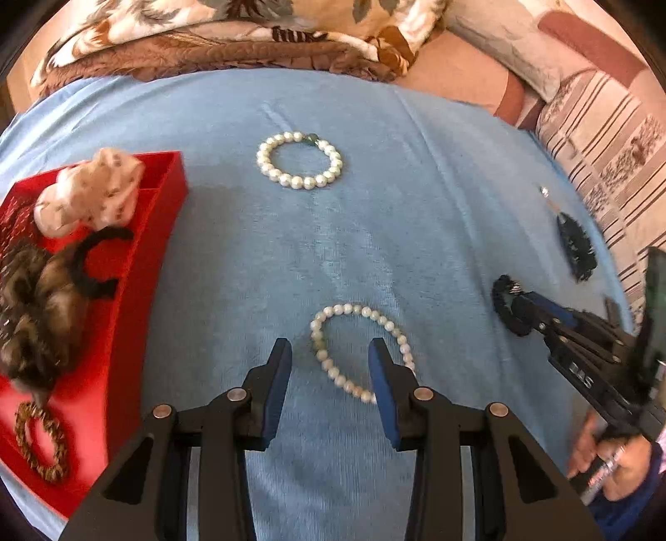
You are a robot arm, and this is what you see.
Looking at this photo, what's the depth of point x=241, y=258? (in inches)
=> 5.9 inches
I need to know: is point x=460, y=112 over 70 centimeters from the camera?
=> No
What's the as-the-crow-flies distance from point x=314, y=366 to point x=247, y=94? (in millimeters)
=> 301 millimeters
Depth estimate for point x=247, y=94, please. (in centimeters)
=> 23.5 centimeters
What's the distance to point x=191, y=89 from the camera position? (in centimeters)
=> 22.8 centimeters
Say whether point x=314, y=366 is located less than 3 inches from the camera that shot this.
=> No
